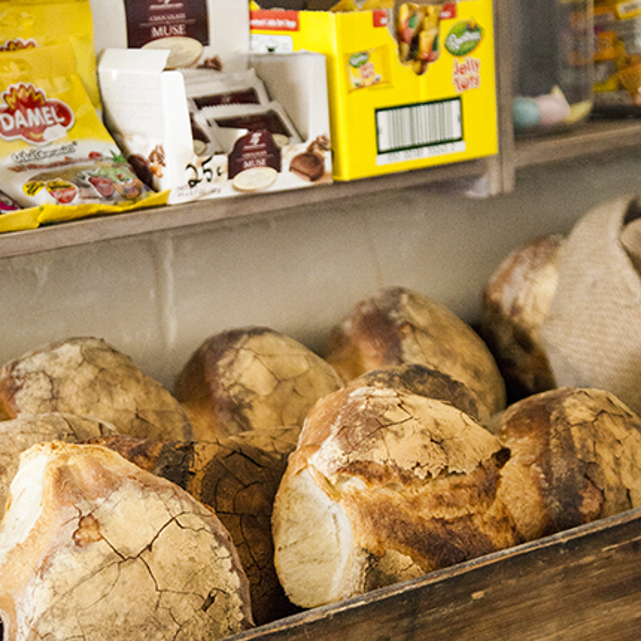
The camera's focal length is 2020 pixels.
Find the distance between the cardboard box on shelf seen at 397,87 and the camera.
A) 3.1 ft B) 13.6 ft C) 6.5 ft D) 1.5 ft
C) 6.5 ft
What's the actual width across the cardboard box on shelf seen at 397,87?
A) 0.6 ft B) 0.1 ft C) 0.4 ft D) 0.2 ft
A) 0.6 ft
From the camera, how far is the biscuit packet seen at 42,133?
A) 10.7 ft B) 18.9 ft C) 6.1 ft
C) 6.1 ft
